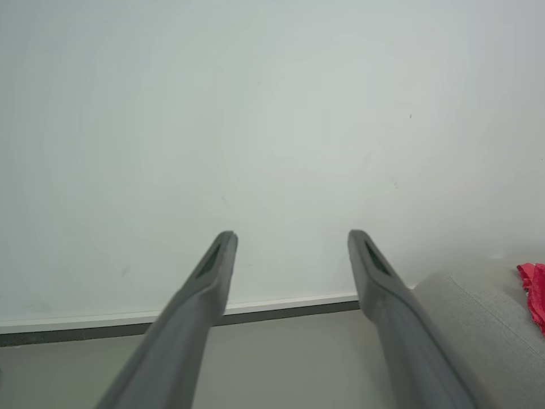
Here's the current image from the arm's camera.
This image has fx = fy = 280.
How far is the surface at (406, 94) to the surface at (112, 63)?
[1] 119.8 cm
[2] 56.9 cm
[3] 27.0 cm
[4] 252.5 cm
2

Distance from camera to the surface at (406, 94): does it exceed 30 cm?
[1] No
[2] Yes
2

distance camera the surface at (110, 278)
[1] 60.8 cm
[2] 127.6 cm
[3] 267.7 cm
[4] 29.0 cm
1

How far does the surface at (112, 63) lie from the point of view of this shot?
[1] 45.1 cm
[2] 93.5 cm
1

